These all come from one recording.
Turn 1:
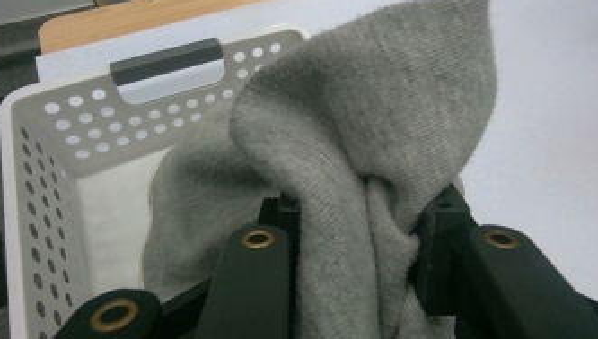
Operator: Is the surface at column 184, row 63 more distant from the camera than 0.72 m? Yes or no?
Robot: no
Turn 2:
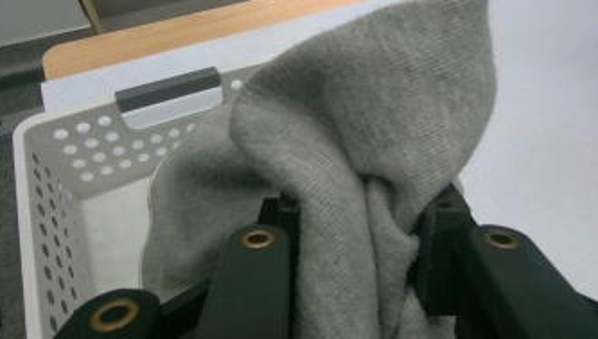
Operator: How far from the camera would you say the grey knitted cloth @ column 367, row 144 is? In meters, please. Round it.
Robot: 0.08 m
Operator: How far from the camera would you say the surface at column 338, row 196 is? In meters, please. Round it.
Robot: 0.08 m
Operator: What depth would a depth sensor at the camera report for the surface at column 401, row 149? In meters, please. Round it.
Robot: 0.08 m
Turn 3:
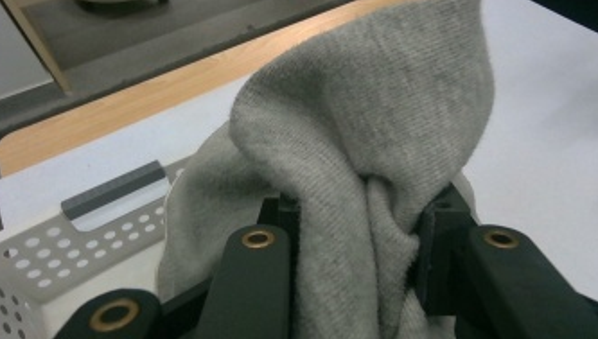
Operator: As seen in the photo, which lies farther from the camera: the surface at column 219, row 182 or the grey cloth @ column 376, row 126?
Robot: the surface at column 219, row 182
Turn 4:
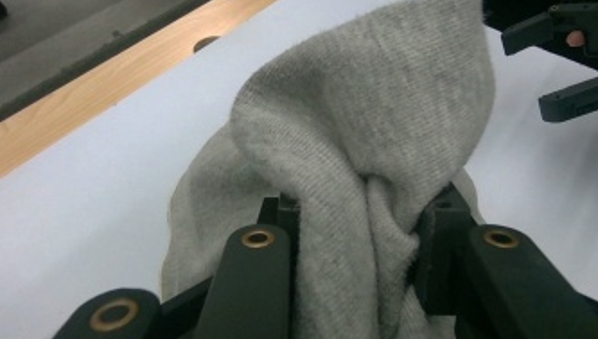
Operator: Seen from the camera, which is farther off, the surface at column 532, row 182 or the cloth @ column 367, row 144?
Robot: the surface at column 532, row 182
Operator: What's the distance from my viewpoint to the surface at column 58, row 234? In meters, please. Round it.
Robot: 0.36 m
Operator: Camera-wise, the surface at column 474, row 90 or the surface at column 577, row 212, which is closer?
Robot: the surface at column 474, row 90
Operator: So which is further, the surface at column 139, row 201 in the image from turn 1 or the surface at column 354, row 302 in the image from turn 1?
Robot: the surface at column 139, row 201 in the image from turn 1
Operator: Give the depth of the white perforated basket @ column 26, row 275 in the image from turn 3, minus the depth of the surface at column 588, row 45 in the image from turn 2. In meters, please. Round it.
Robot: -0.16 m
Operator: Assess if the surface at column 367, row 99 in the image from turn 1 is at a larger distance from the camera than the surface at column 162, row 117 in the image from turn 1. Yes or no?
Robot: no
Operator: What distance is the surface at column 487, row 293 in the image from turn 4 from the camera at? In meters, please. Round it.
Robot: 0.06 m
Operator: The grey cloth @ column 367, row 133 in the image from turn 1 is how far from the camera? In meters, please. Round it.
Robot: 0.08 m
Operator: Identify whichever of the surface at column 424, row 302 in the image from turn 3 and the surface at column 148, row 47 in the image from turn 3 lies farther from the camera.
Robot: the surface at column 148, row 47 in the image from turn 3
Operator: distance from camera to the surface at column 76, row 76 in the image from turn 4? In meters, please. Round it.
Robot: 1.41 m
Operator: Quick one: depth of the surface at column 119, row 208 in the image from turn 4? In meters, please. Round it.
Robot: 0.37 m
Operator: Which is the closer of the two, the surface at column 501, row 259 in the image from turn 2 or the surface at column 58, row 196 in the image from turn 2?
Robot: the surface at column 501, row 259 in the image from turn 2
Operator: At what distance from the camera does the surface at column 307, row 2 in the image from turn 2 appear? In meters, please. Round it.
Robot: 0.57 m
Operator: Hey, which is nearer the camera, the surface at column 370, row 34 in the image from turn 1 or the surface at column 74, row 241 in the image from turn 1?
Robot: the surface at column 370, row 34 in the image from turn 1
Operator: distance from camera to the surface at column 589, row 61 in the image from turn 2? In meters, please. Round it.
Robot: 0.46 m
